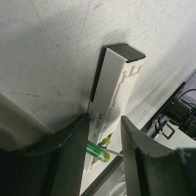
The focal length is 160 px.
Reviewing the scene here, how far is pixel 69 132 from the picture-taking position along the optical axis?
10.1 centimetres

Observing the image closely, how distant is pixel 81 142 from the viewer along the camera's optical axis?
0.379ft

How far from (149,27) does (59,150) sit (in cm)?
13.4

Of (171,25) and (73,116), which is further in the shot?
(171,25)

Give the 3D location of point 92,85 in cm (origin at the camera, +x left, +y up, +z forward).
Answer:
(0.4, 1.0, 13.5)

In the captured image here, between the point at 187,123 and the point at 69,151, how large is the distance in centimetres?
45.6

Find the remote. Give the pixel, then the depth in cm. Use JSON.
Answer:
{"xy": [116, 78], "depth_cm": 11.4}

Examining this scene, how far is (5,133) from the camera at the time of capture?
0.232 ft

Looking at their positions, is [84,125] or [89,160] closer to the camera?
[84,125]

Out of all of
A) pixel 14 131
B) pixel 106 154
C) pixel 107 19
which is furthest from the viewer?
pixel 106 154

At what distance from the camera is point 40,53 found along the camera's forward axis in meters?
0.08

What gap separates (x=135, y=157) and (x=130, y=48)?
0.09 meters

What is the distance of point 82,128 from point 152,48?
123 mm

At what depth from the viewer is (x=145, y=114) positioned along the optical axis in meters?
0.36

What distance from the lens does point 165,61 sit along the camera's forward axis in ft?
0.78

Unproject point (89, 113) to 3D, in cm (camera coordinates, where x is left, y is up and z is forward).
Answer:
(0.7, -1.5, 15.3)

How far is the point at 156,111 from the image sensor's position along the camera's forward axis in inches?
17.51

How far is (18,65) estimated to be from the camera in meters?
0.08
